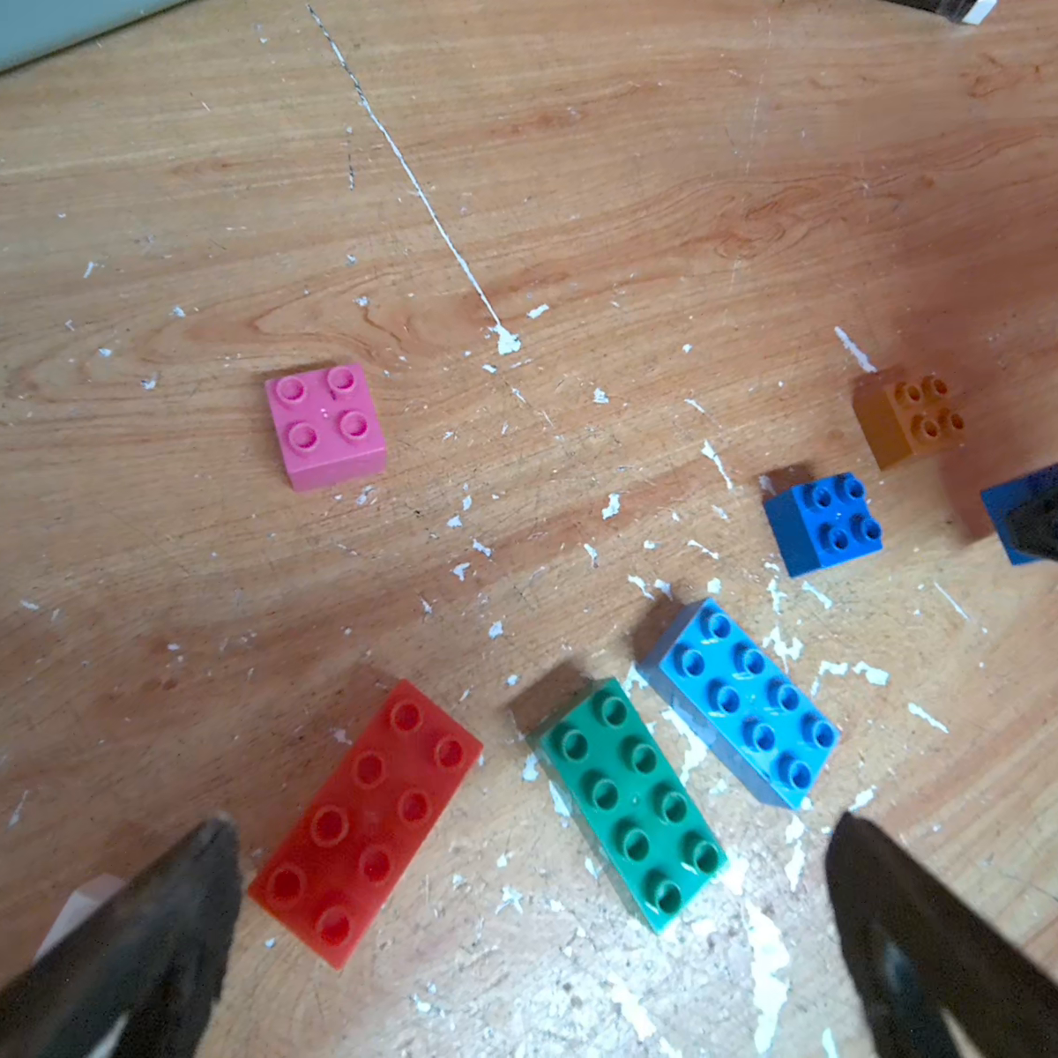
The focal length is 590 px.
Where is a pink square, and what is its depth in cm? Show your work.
Pixel: (331, 435)
Opposite edges: (278, 438), (376, 414)
Apparent span = sqrt((376 - 278)^2 + (438 - 414)^2) = 101 px
Actual span ≈ 3.2 cm
Depth = focal length * actual span / apparent span = 590 * 3.2 / 101 = 18.7 cm
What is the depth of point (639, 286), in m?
0.268
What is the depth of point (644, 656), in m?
0.221
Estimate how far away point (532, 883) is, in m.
0.190
